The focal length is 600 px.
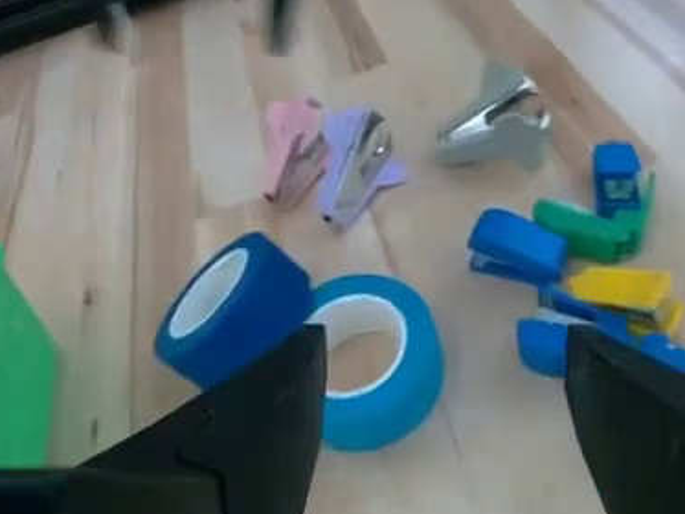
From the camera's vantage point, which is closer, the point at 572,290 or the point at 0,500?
the point at 0,500

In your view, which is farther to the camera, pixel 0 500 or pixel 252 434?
pixel 252 434

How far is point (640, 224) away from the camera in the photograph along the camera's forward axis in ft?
0.730

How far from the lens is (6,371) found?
23.7cm

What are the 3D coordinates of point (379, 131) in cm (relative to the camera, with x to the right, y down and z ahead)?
(1.8, -6.0, 28.4)

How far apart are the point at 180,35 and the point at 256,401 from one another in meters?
0.444

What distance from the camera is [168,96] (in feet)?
1.349

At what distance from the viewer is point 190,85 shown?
0.413 m

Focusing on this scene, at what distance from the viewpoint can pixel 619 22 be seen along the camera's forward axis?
32.9 centimetres

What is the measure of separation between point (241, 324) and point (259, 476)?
14.5 centimetres

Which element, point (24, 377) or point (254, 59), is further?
point (254, 59)

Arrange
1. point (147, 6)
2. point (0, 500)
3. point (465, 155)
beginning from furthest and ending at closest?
point (147, 6), point (465, 155), point (0, 500)

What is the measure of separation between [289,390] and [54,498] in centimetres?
4.5

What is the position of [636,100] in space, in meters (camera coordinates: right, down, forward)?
(0.148, -0.079, 0.286)

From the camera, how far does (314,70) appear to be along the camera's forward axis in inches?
15.06

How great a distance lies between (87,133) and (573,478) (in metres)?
0.365

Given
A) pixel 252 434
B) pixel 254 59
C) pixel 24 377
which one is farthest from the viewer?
pixel 254 59

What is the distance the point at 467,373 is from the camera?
22.2 cm

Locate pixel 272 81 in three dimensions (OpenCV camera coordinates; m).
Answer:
(-0.044, -0.114, 0.388)

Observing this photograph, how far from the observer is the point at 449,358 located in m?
0.228

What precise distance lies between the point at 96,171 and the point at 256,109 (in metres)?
0.104

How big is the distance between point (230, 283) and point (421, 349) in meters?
0.077

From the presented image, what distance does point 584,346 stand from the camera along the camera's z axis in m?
0.093
